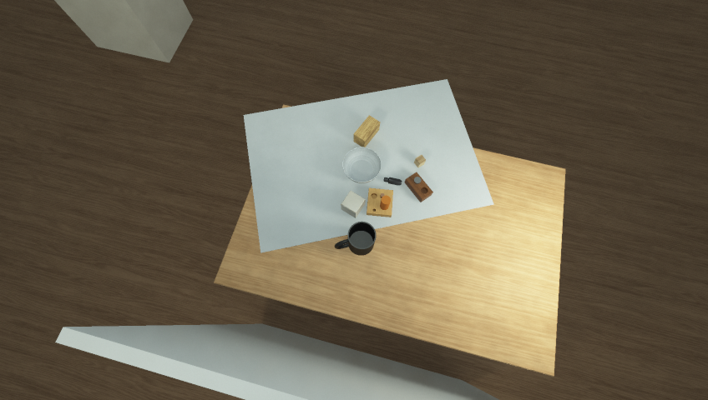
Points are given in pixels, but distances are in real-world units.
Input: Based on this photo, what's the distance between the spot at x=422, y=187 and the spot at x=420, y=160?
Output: roughly 8 cm
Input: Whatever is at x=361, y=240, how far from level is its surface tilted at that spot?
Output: roughly 0°
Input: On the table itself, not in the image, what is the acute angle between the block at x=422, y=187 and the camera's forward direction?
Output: roughly 36°
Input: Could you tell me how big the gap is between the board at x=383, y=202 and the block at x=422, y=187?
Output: roughly 5 cm
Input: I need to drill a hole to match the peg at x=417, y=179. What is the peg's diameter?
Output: roughly 2 cm
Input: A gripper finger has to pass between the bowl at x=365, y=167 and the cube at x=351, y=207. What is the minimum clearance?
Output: roughly 3 cm
